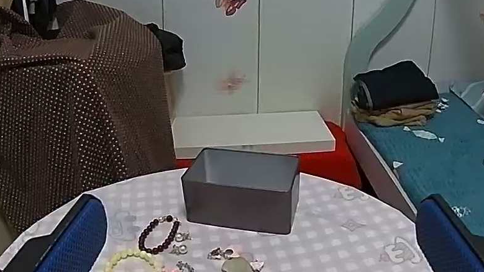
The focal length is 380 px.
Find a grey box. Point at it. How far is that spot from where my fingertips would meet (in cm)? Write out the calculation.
Where the fingertips would meet: at (264, 195), depth ≈ 12.9 cm
Grey box: at (249, 191), depth ≈ 45.6 cm
Forward = object depth − fingertip depth = 45.6 − 12.9 = 32.7 cm
Right of the fingertips ≈ -1.6 cm
Down from the fingertips ≈ 8.7 cm
Total distance = √(forward² + right² + down²) = √(32.7² + (-1.6)² + 8.7²) = 33.9 cm
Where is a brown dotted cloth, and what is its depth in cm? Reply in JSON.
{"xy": [59, 118], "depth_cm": 82.9}
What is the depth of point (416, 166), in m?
1.129
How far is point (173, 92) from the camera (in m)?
1.625
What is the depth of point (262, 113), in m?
1.672
